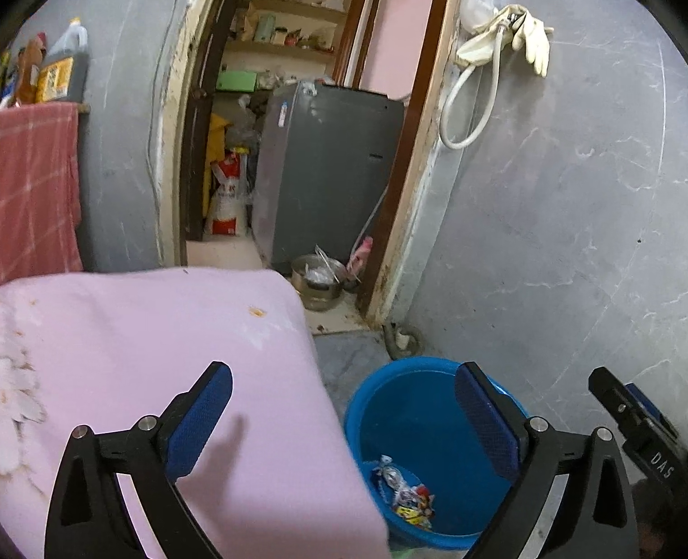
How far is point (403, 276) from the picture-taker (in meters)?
0.981

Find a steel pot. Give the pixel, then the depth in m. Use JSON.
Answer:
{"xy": [319, 281], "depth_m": 1.079}

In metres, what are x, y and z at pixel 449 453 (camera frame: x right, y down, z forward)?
(0.187, 0.304, 0.387)

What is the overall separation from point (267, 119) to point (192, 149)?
1.358ft

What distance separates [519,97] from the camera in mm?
528

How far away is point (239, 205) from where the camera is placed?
1491mm

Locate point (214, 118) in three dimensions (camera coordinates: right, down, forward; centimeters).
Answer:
(-70.6, -88.7, 120.4)

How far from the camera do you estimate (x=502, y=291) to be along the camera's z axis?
2.193 ft

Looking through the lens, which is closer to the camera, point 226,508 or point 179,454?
point 179,454

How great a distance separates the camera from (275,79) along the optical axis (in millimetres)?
1386

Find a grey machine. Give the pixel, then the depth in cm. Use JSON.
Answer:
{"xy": [326, 173], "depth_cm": 106.2}

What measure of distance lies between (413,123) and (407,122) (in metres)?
0.039

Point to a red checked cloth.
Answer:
(24,186)

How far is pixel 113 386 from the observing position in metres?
0.121

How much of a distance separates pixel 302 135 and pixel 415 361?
0.913 m

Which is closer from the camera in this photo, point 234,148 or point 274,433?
point 274,433

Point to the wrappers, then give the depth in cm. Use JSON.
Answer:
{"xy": [404, 492], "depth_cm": 38.1}

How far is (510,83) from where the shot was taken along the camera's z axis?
1.773ft

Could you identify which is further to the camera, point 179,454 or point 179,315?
point 179,315

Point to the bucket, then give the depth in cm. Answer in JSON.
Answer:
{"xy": [420, 425], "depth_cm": 40.8}

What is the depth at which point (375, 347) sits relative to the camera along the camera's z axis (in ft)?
3.259

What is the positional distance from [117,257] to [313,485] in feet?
2.498
